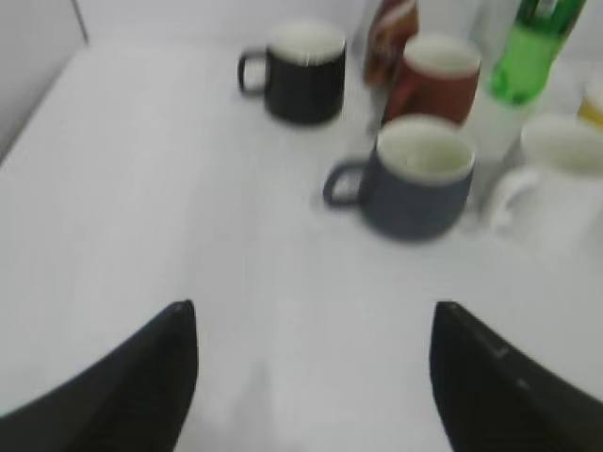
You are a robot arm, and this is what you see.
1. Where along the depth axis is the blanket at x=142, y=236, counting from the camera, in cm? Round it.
I don't see the blanket anywhere in the frame.
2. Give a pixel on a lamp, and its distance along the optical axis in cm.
I can't answer that: there isn't a lamp in the photo.
